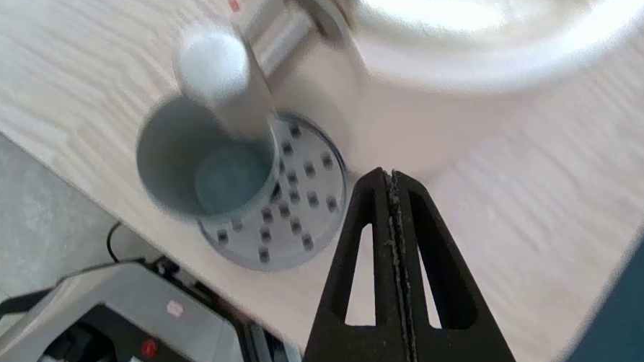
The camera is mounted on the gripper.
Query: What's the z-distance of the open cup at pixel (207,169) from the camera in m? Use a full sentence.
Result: The open cup at pixel (207,169) has a depth from the camera of 0.341 m.
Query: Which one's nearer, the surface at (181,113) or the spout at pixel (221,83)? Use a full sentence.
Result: Weighing the surface at (181,113) against the spout at pixel (221,83) for camera distance, the nearer is the spout at pixel (221,83).
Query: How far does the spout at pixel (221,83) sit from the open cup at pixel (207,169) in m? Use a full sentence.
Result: Going straight from the open cup at pixel (207,169) to the spout at pixel (221,83) covers 0.194 m.
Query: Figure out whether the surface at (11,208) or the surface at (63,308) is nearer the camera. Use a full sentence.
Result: Of the two, the surface at (63,308) and the surface at (11,208), the one nearest the camera is the surface at (63,308).
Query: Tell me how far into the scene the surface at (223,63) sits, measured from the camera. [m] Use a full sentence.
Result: The camera sees the surface at (223,63) at a depth of 0.155 m.
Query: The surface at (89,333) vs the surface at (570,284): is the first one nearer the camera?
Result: Nope.
